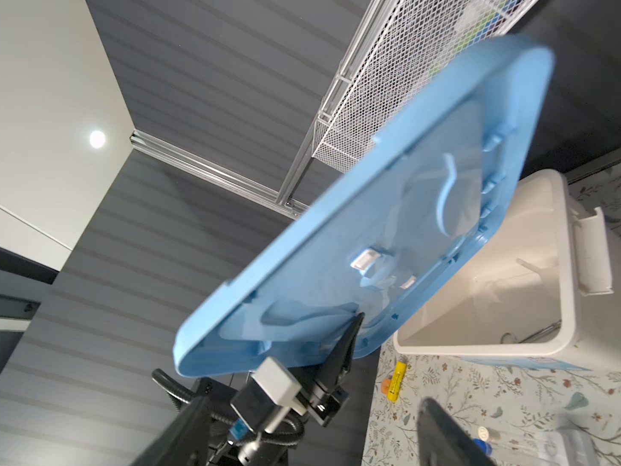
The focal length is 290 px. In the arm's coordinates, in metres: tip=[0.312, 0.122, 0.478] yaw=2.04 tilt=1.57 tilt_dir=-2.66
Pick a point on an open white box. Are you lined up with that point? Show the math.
Open white box: pixel (565, 265)
Where the gripper would land, going straight down: right of the picture
Error right in the picture ≈ 0.060 m (as if seen from straight overhead; perspective puts the point's pixel left of the landing spot)
Error up in the picture ≈ 0.215 m
Picture right, in the arm's axes = (cos(yaw), sin(yaw)) = (cos(2.04), sin(2.04)) = (-0.452, 0.892)
Picture up, in the arm's axes = (-sin(yaw), cos(yaw)) = (-0.892, -0.452)
Move = error right * picture right + error up * picture up = 0.060 * (-0.452, 0.892) + 0.215 * (-0.892, -0.452) = (-0.219, -0.044) m
Target = tip + move = (0.312, 0.122) + (-0.219, -0.044) = (0.093, 0.078) m
Length of the move = sqrt((-0.219)^2 + (-0.044)^2) = 0.223 m
Lined up (within 0.02 m)? 0.223 >= 0.02, so no
